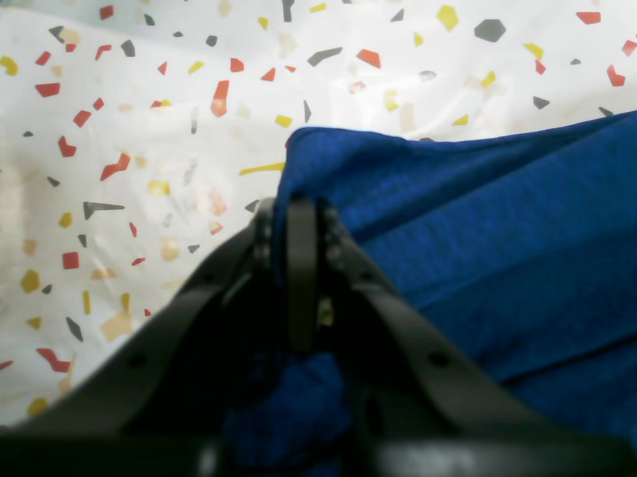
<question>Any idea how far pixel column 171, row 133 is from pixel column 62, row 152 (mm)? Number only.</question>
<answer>65</answer>
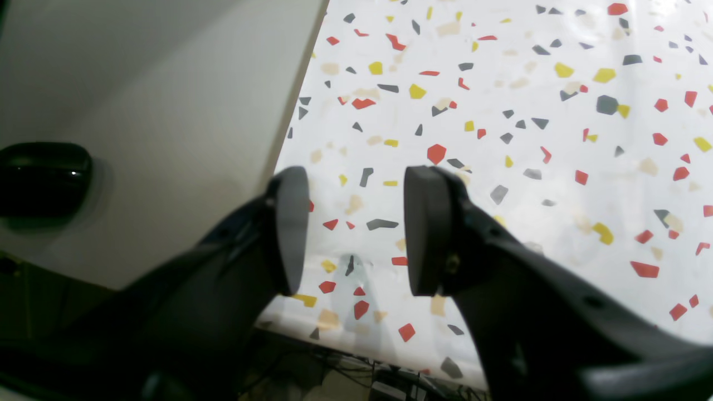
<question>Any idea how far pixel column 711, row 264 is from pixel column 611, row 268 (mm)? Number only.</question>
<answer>51</answer>
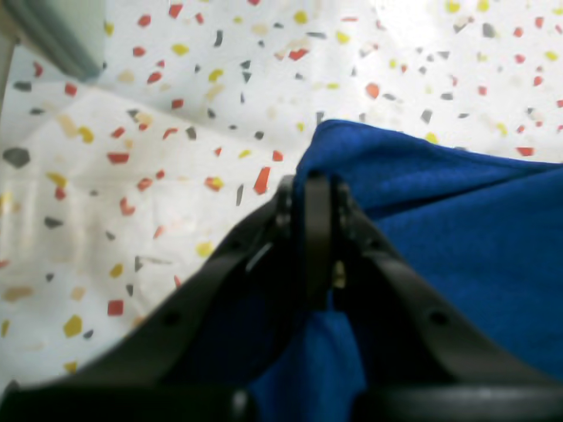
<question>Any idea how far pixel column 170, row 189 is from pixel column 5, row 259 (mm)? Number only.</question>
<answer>108</answer>
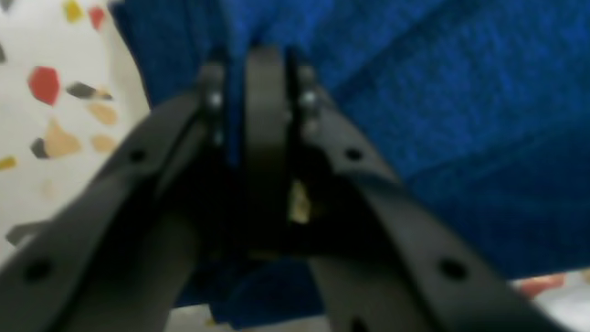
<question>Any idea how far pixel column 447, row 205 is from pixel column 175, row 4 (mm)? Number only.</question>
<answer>110</answer>
